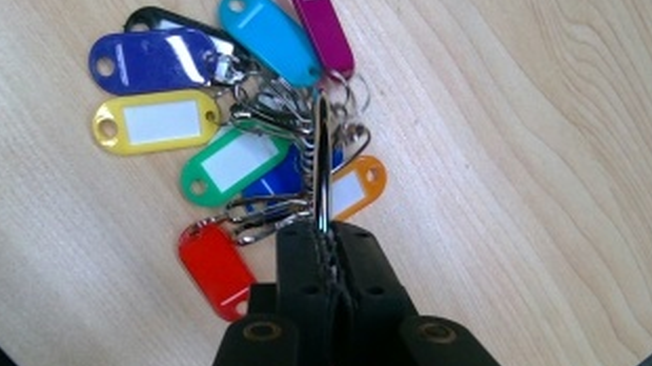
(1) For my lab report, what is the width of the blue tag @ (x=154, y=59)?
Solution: roughly 2.1 centimetres
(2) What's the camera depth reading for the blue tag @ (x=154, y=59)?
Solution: Estimated at 17.1 centimetres.
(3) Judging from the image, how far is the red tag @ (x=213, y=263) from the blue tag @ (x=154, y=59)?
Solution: About 8.1 centimetres, straight-line.
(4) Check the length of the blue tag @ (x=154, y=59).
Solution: About 4.6 centimetres, I think.
